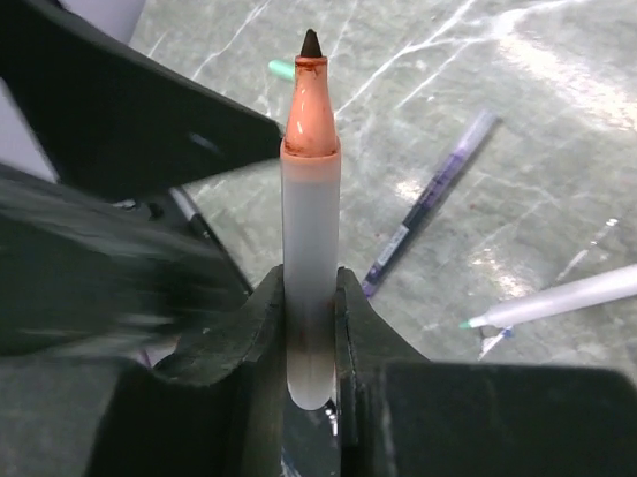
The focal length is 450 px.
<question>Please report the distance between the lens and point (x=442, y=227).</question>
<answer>27.2 cm</answer>
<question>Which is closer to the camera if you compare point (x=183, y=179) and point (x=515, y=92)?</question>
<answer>Point (x=183, y=179)</answer>
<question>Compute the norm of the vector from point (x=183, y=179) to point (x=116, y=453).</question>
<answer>12.5 cm</answer>
